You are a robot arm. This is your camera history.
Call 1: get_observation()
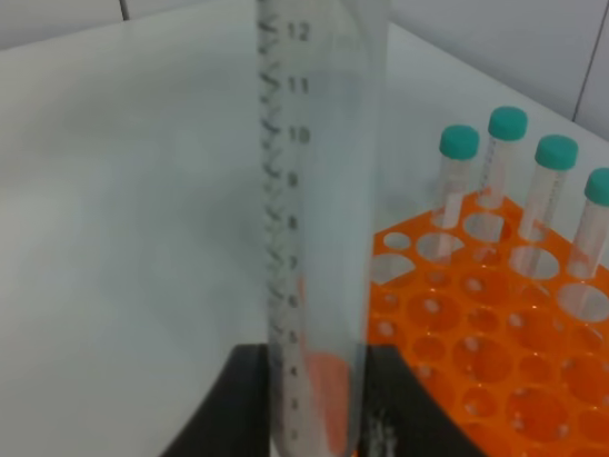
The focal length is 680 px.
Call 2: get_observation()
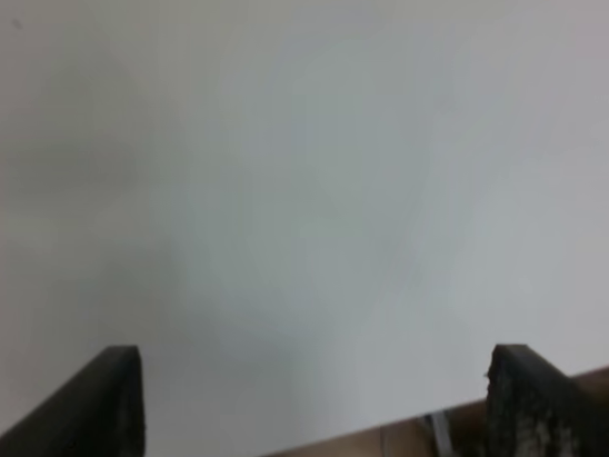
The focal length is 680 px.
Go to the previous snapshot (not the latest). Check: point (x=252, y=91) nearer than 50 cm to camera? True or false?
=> false
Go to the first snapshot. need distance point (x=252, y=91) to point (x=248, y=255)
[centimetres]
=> about 21.9 cm
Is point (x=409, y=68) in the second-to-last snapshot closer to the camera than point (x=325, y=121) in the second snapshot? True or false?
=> false
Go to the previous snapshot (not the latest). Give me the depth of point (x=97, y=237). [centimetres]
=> about 48.3 cm
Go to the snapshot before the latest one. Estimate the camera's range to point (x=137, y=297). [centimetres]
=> about 44.2 cm
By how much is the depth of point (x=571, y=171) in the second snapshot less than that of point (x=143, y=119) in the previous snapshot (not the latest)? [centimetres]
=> 22.7 cm
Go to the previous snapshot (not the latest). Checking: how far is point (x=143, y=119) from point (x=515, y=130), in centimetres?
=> about 32.6 cm
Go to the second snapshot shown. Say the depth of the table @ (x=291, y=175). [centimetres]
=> about 35.2 cm
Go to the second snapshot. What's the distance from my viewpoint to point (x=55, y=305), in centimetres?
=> about 34.6 cm
